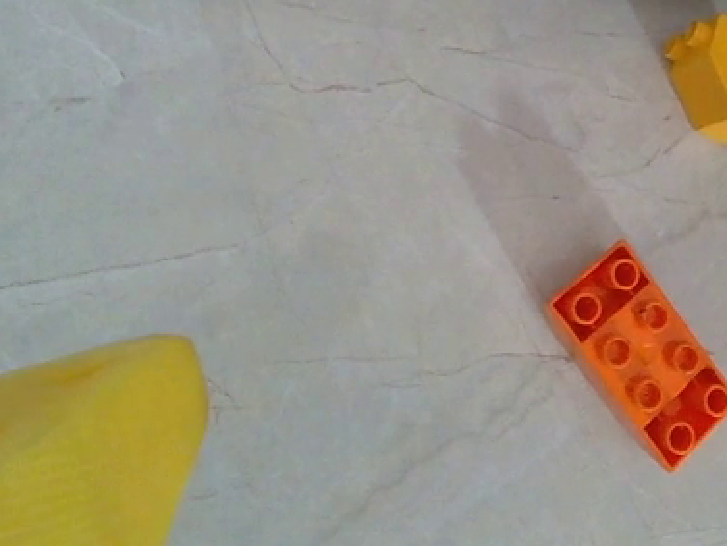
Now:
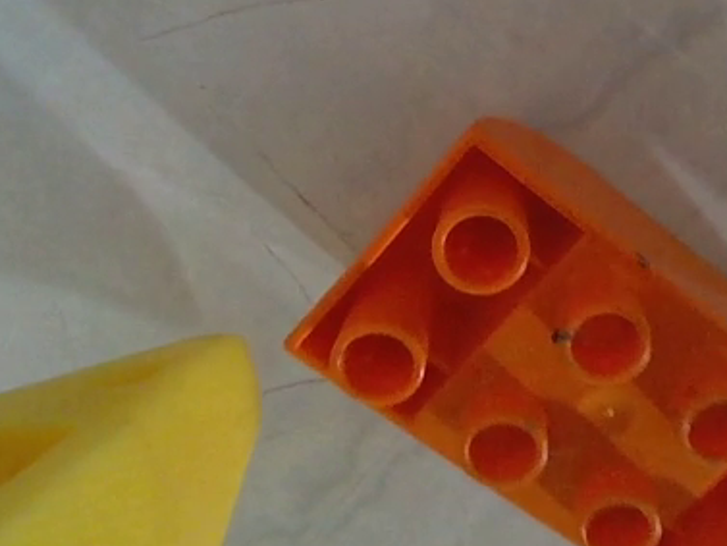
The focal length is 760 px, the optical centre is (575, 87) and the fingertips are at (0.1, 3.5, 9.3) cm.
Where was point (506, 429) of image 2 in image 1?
[617, 347]
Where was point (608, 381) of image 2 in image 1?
[656, 327]
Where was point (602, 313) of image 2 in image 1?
[656, 304]
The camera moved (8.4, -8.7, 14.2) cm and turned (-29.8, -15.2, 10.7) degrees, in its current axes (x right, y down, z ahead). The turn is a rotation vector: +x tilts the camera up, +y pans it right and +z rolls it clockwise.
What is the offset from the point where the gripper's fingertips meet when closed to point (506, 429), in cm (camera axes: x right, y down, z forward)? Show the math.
In image 1: (617, 347)
Lens distortion: small
Corrected for the turn = (617, 347) rotated by (29.8, 15.2, -10.7) degrees = (837, -89)
Shift in y = -89 − 429 = -518 px
Pixels from centre = -89 − 87 = -176 px
Depth = (focal length × move down − pixels from centre × move ahead) / shift = (760 × (-8.7) − (-176) × 14.2) / (-518) = (-6612 − (-2499.2)) / (-518) = -4112.8 / (-518) = 7.9 cm
Right of the camera = (x − centre x) × depth / focal length = (506 − 575) × 7.9 / 760 = -0.7 cm
Down from the camera = (y − centre y) × depth / focal length = (429 − 87) × 7.9 / 760 = 3.6 cm
From the fingertips = (right, down, depth) − fingertips = (-0.7, 3.6, 7.9) − (0.1, 3.5, 9.3) = (-0.8, 0.1, -1.4) cm
Between the fingers? yes
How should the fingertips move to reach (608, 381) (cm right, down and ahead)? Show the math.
In image 1: (656, 327)
Lens distortion: small
Corrected for the turn = (656, 327) rotated by (29.8, 15.2, -10.7) degrees = (879, -117)
Shift in y = -117 − 381 = -498 px
Pixels from centre = -117 − 87 = -204 px
Depth = (focal length × move down − pixels from centre × move ahead) / shift = (760 × (-8.7) − (-204) × 14.2) / (-498) = (-6612 − (-2896.8)) / (-498) = -3715.2 / (-498) = 7.5 cm
Right of the camera = (x − centre x) × depth / focal length = (608 − 575) × 7.5 / 760 = 0.3 cm
Down from the camera = (y − centre y) × depth / focal length = (381 − 87) × 7.5 / 760 = 2.9 cm
From the fingertips = (right, down, depth) − fingertips = (0.3, 2.9, 7.5) − (0.1, 3.5, 9.3) = (0.2, -0.6, -1.8) cm
Between the fingers? maybe
